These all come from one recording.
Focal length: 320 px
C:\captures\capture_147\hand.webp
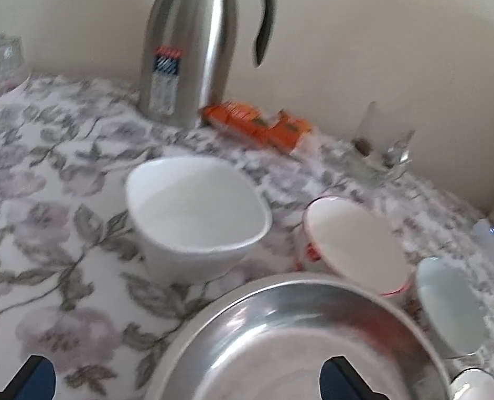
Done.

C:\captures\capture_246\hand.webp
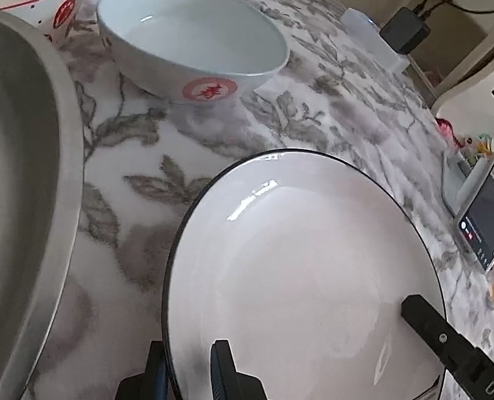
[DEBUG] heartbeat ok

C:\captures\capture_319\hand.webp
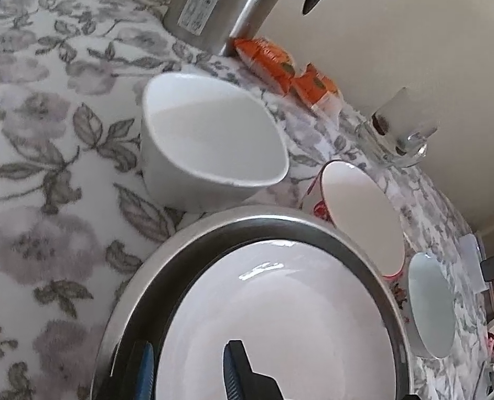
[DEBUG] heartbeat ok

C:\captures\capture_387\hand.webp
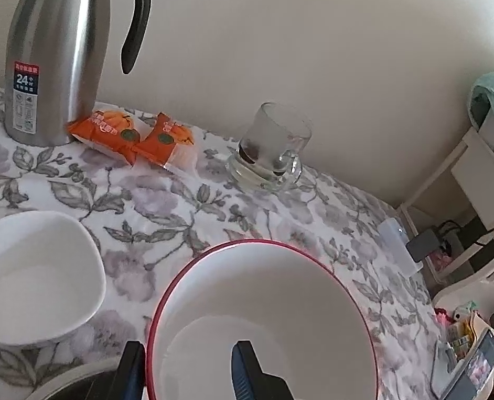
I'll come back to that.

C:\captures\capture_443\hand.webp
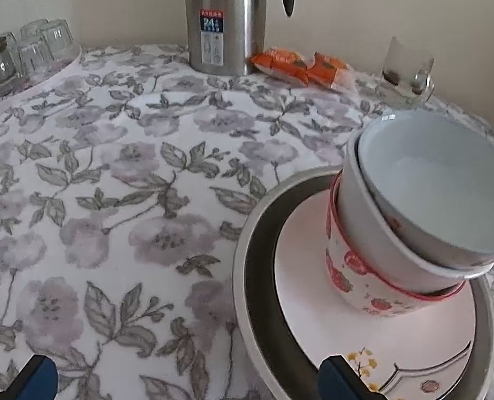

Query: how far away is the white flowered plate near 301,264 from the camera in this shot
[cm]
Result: 21.7 cm.
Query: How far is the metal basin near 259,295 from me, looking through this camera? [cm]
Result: 19.0 cm.
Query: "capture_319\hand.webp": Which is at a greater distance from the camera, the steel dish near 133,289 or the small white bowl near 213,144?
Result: The small white bowl.
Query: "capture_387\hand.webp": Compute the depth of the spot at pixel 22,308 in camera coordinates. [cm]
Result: 21.3 cm.
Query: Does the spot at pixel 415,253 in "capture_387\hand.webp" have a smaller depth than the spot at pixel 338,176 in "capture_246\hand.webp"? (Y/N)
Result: N.
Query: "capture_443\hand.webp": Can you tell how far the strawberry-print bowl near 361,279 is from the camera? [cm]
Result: 17.7 cm.
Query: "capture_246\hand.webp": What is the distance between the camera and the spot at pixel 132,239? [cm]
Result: 14.1 cm.
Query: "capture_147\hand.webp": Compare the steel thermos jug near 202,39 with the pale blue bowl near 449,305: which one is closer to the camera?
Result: The pale blue bowl.
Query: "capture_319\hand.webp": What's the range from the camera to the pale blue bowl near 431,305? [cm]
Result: 32.1 cm.
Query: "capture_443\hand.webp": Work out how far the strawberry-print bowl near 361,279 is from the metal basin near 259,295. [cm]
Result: 6.3 cm.
